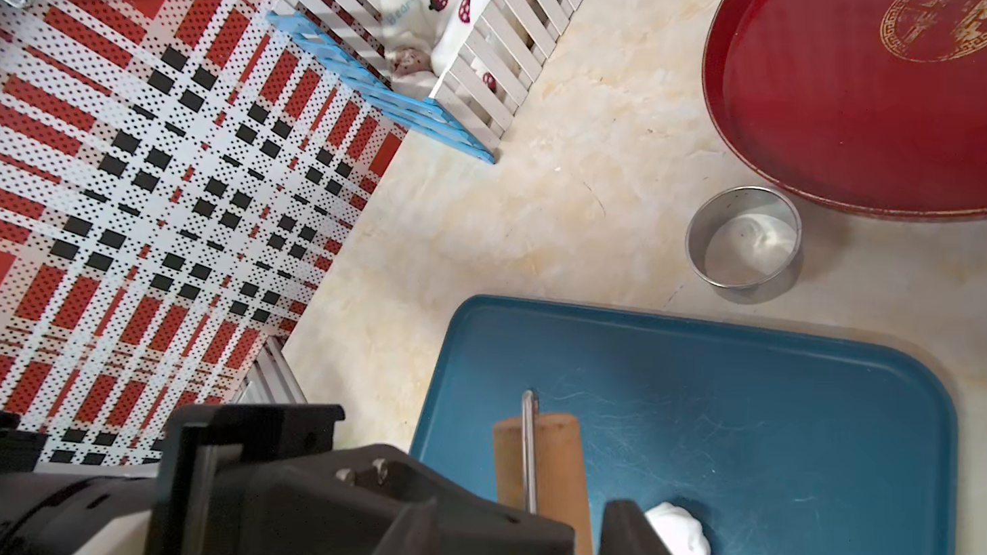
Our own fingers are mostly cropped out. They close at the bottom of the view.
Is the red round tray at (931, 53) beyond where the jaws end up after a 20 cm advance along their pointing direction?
yes
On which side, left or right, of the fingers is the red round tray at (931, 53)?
right
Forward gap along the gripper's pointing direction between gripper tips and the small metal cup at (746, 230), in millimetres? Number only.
258
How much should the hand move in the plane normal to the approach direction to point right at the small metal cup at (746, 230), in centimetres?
right by 17.2 and down by 3.4
